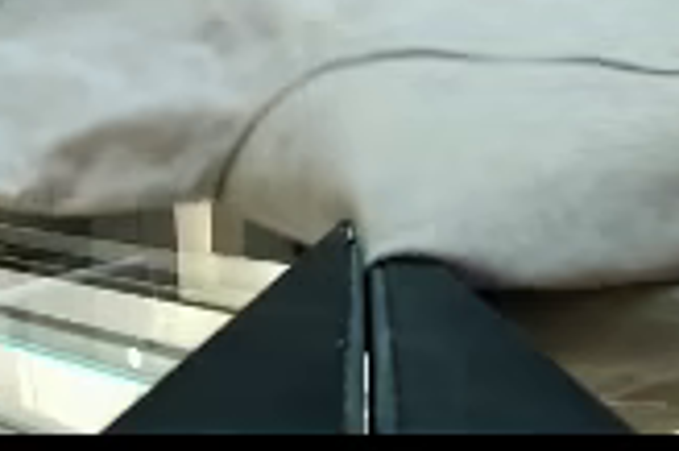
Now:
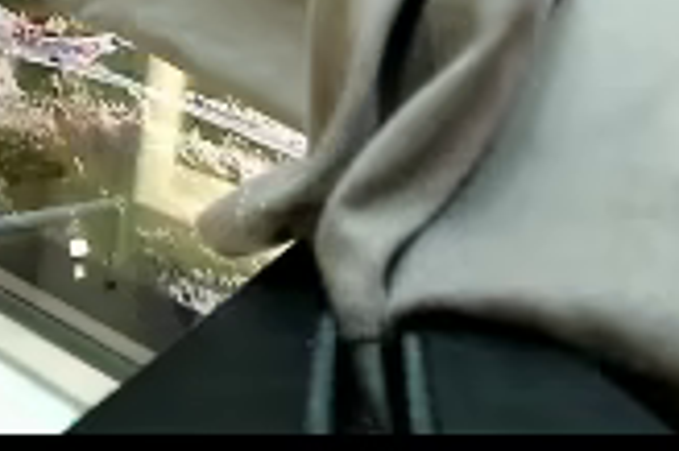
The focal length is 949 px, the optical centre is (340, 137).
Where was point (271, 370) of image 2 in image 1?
on the gripper
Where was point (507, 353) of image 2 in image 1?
on the gripper
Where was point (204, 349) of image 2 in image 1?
on the gripper
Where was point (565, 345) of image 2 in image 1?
on the gripper
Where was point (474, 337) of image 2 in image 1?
on the gripper
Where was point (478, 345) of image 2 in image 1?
on the gripper
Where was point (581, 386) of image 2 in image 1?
on the gripper
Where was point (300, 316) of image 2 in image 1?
on the gripper
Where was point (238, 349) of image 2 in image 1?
on the gripper
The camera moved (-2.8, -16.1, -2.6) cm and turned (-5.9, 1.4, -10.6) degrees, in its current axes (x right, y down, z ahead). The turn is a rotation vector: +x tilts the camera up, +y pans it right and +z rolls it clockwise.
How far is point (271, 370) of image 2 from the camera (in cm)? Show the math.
Same point in image 1: it moves with the camera, so can't triangulate
Estimated depth ≈ 11.0 cm
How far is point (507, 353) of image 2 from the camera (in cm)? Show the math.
Same point in image 1: it moves with the camera, so can't triangulate
Estimated depth ≈ 11.4 cm
